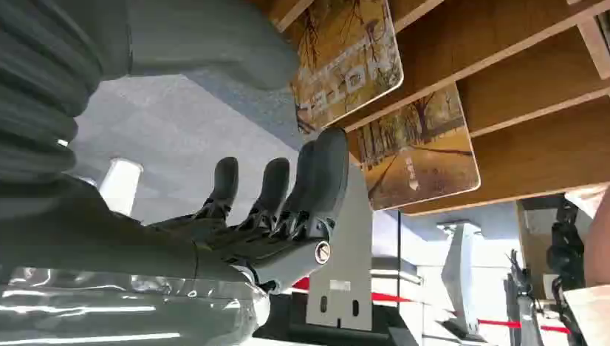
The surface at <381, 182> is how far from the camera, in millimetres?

153

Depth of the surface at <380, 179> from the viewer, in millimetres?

153

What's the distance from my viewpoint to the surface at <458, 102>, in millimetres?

125

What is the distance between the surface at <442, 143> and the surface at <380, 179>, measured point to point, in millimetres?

34

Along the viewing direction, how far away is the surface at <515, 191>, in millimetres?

130

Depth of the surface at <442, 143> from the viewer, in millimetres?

130

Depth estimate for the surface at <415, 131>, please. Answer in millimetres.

140

